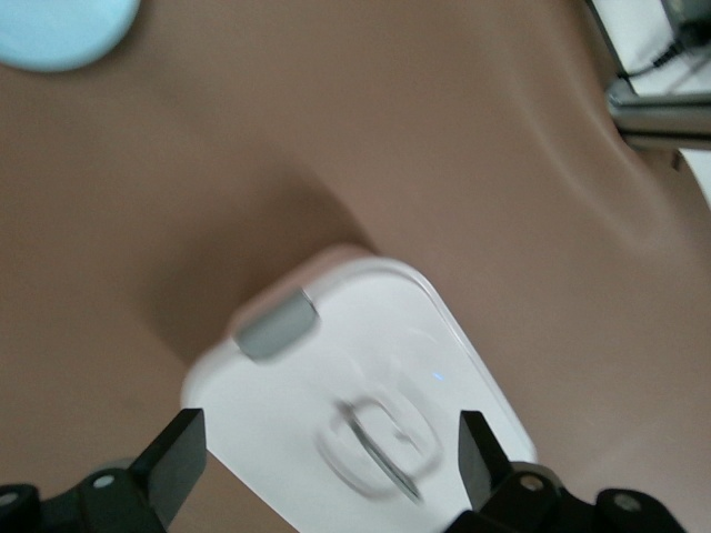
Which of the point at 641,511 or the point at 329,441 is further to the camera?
the point at 329,441

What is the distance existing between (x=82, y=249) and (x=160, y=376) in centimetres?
16.7

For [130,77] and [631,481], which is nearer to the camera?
[130,77]

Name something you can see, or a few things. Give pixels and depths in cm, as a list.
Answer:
- box [332, 334]: 34.7 cm

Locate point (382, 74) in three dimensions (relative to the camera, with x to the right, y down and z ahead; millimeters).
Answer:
(24, -198, 433)

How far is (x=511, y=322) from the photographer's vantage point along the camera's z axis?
56.2 cm

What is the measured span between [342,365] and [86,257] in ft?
0.966

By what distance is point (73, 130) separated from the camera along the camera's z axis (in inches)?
15.76

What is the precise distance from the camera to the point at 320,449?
385 mm

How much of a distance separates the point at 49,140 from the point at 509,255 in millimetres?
502

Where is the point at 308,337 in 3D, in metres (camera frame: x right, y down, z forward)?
(-0.040, 0.052, 0.340)

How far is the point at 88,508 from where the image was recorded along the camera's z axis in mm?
94

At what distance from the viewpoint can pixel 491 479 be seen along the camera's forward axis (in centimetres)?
11.5

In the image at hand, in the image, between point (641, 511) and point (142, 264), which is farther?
point (142, 264)

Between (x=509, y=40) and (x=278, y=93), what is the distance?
245mm

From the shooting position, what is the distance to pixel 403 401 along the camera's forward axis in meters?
0.383

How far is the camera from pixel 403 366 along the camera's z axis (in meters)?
0.371

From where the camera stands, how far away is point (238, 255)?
1.536 ft
